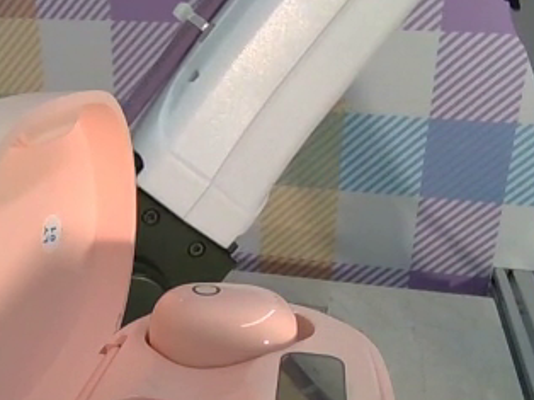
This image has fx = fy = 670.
Should the camera pan right to bring the lid to the centre of the shot?
[A] no [B] yes
A
Which side of the lid is the midpoint between the seated earbud seen at (221, 324) and the lid, right or left?
[A] right [B] left
A
